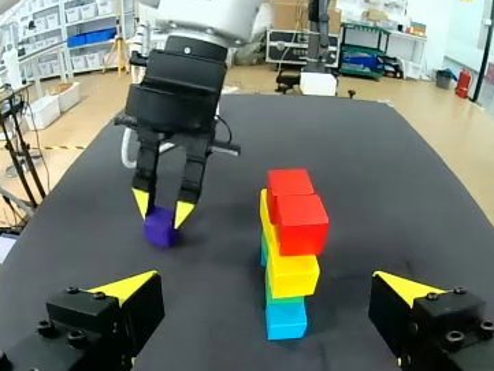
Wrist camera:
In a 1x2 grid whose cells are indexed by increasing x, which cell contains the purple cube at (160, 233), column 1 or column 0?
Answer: Column 0.
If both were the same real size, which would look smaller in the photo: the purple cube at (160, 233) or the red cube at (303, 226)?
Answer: The purple cube.
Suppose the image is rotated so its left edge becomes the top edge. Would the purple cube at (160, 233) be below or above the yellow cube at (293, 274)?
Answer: Above.
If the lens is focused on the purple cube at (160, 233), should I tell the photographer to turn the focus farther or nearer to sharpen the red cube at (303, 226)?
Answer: Nearer.
